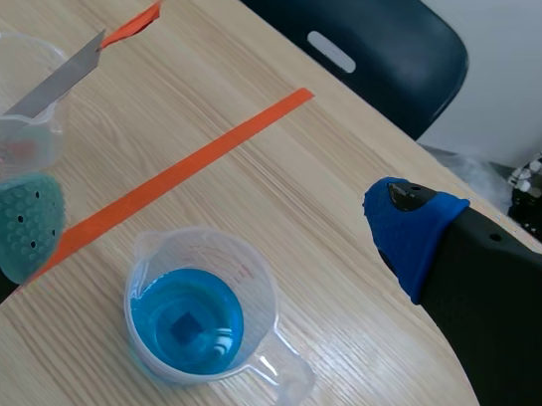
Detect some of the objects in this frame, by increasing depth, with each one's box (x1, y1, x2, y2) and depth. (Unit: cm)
1. orange tape strip: [100, 0, 162, 50], 25.5 cm
2. orange tape strip: [30, 89, 313, 281], 32.6 cm

